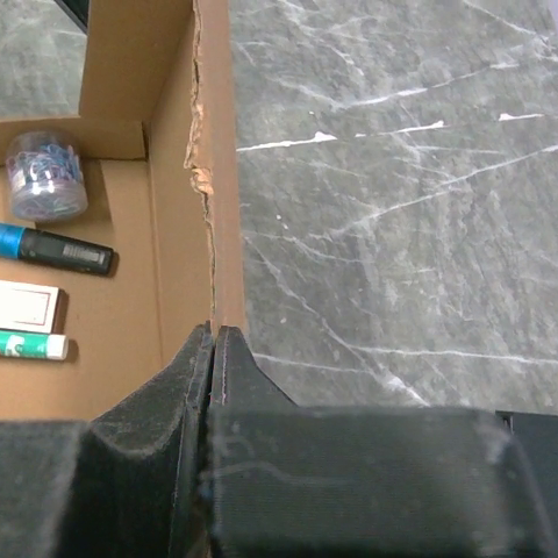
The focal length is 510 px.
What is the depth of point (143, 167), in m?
0.439
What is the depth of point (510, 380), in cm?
44.8
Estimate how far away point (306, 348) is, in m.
0.434
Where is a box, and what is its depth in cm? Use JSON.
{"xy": [8, 305], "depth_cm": 39.8}
